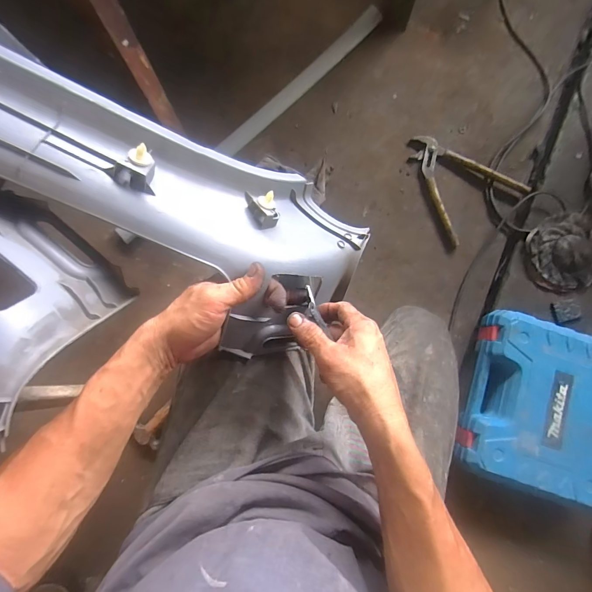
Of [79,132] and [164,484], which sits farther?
[164,484]

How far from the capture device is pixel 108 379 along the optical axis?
289 millimetres

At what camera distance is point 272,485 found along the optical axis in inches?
13.02

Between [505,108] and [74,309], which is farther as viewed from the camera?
[505,108]

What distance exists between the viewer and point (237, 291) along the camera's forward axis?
31.0cm

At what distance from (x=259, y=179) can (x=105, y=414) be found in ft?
0.86

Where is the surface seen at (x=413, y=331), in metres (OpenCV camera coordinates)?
(0.183, 0.056, 0.537)

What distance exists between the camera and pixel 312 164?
0.71 meters

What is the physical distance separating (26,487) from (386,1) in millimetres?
984

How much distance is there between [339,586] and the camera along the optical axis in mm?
274

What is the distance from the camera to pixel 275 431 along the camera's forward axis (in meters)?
0.39

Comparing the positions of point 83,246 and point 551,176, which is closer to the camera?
point 83,246

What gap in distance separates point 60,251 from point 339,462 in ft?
1.16

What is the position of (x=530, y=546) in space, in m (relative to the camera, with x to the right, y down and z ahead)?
(0.389, 0.415, 0.568)

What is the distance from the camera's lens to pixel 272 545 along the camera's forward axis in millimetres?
284

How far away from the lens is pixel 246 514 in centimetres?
32.1

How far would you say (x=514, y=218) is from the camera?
0.69 m

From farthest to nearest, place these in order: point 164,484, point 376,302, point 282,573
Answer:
point 376,302 → point 164,484 → point 282,573

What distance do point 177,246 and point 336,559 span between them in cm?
31.4

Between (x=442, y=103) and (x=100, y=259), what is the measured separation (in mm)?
736

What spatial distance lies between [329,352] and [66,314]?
0.727ft

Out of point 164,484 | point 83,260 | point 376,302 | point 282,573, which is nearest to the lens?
point 282,573

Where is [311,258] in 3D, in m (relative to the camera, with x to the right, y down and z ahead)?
(0.016, -0.041, 0.369)
